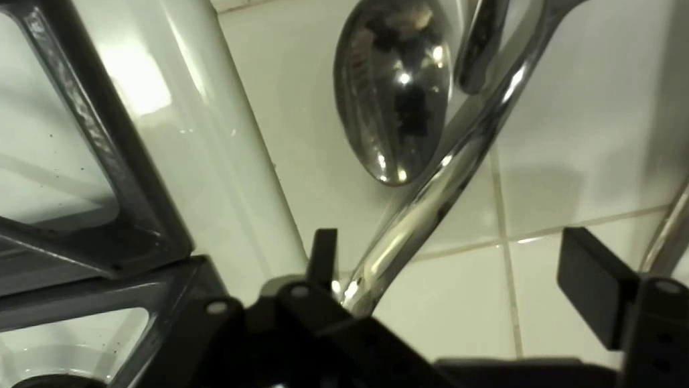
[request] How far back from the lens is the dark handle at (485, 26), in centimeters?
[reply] Its depth is about 15.3 cm.
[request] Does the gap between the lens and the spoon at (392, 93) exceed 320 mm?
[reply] No
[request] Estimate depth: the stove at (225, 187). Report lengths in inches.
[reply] 7.6 in from the camera.
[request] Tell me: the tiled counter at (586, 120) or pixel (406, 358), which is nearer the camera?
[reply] Pixel (406, 358), it seems.
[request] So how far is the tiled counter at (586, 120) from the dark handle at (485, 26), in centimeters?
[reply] Best guess: 5.2 cm.
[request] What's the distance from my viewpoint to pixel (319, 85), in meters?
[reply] Estimated at 0.167 m.
